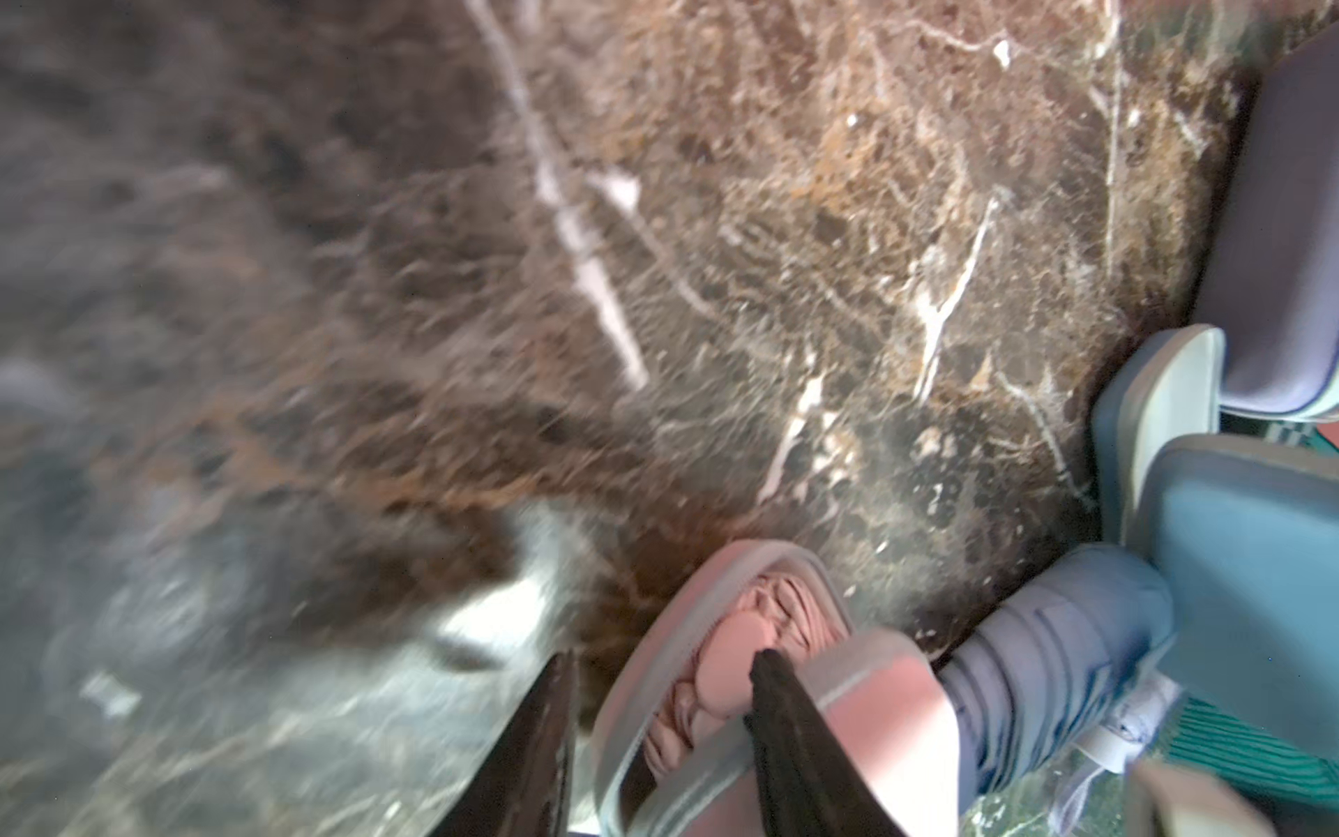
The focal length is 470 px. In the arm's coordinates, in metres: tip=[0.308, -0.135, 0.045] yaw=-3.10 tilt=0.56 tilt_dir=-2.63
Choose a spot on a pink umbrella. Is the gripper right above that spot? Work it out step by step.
Pink umbrella: pixel (731, 645)
Going straight down, the gripper lands at: (600, 590)
Error right in the image: about 0.024 m
Error up in the image: about -0.008 m
Image right, in the arm's axes = (cos(yaw), sin(yaw)) = (cos(-3.10), sin(-3.10)) = (-0.999, -0.042)
Image up, in the arm's axes = (-sin(yaw), cos(yaw)) = (0.042, -0.999)
Move = error right * image right + error up * image up = 0.024 * (-0.999, -0.042) + (-0.008) * (0.042, -0.999) = (-0.024, 0.007) m
Target = tip + move = (0.308, -0.135) + (-0.024, 0.007) = (0.284, -0.128) m
Length of the move = sqrt((-0.024)^2 + 0.007^2) = 0.025 m
Lined up (within 0.02 m)? 0.025 >= 0.02, so no
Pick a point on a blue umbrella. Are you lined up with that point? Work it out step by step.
Blue umbrella: pixel (1051, 653)
Going straight down, the gripper lands at: (600, 590)
Error right in the image: about 0.191 m
Error up in the image: about -0.072 m
Image right, in the arm's axes = (cos(yaw), sin(yaw)) = (cos(-3.10), sin(-3.10)) = (-0.999, -0.042)
Image up, in the arm's axes = (-sin(yaw), cos(yaw)) = (0.042, -0.999)
Move = error right * image right + error up * image up = 0.191 * (-0.999, -0.042) + (-0.072) * (0.042, -0.999) = (-0.194, 0.064) m
Target = tip + move = (0.308, -0.135) + (-0.194, 0.064) = (0.114, -0.071) m
Length of the move = sqrt((-0.194)^2 + 0.064^2) = 0.204 m
Lined up (within 0.02 m)? 0.204 >= 0.02, so no
